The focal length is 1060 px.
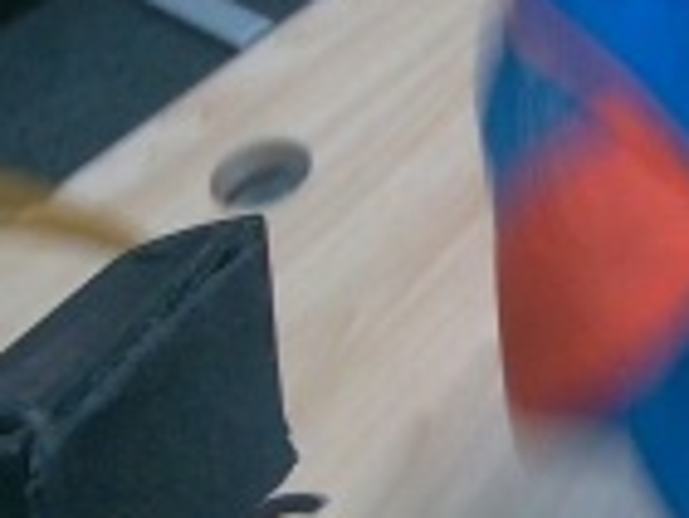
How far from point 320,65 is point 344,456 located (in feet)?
0.832

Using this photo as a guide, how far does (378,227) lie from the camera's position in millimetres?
491

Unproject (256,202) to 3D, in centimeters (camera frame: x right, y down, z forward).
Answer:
(-3.8, -2.7, 52.6)

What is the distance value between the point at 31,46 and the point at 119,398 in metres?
1.907

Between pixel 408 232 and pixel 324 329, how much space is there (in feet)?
0.200

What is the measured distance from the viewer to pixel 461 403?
1.350 ft

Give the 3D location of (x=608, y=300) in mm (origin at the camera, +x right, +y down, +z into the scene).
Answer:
(47, 8, 185)

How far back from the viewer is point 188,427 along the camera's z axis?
3.33 inches

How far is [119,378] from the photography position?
0.076 meters

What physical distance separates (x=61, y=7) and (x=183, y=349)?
198.0 cm

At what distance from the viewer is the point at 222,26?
1740 millimetres

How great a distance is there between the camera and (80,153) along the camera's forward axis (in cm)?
164.8

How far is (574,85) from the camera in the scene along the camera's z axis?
0.178 metres

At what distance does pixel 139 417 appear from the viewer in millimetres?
78

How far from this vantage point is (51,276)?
527 mm

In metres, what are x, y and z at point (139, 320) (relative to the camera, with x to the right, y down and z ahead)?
(-0.014, 0.004, 0.081)
